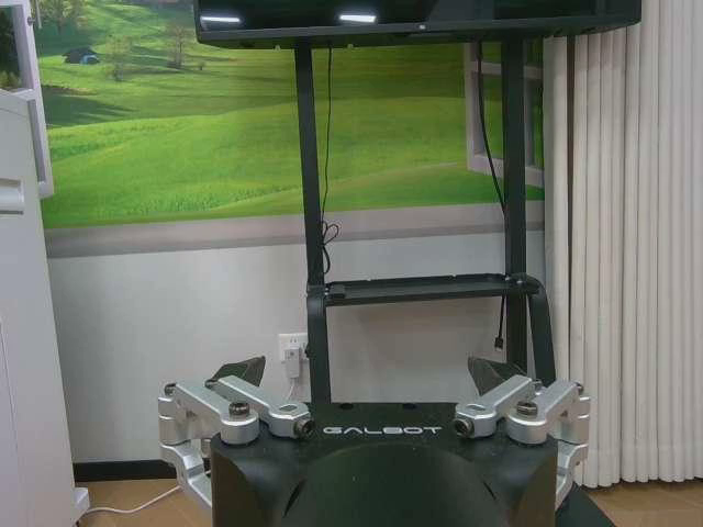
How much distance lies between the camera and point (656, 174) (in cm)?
104.5

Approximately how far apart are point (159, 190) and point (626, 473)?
1477mm

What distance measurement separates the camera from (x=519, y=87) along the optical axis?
41.18 inches

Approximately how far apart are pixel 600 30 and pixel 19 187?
4.340ft

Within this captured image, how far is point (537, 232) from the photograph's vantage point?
1.21 m

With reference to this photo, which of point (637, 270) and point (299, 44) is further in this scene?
point (637, 270)

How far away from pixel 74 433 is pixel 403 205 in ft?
3.91

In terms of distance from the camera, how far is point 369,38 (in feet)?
3.11

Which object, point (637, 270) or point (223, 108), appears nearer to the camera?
point (637, 270)

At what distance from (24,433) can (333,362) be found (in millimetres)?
736

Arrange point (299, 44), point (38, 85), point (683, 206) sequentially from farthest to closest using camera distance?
point (38, 85)
point (683, 206)
point (299, 44)

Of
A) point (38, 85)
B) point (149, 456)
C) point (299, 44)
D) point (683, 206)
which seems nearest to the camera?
point (299, 44)

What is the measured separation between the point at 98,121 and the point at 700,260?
1626mm

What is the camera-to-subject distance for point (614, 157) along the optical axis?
1047 mm

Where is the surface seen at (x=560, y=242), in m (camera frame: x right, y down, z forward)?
(0.540, -0.063, 1.075)

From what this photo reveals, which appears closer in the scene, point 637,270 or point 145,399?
point 637,270

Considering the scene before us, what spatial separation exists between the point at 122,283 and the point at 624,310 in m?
1.36

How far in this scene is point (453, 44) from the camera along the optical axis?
3.763 feet

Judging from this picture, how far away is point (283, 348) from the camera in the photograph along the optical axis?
4.084 ft

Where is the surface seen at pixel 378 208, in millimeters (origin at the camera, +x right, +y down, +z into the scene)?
(91, -165, 1208)

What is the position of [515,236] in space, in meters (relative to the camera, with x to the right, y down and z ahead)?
(0.434, -0.078, 1.095)

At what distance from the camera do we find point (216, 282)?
123.5 cm

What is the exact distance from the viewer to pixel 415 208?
1207mm
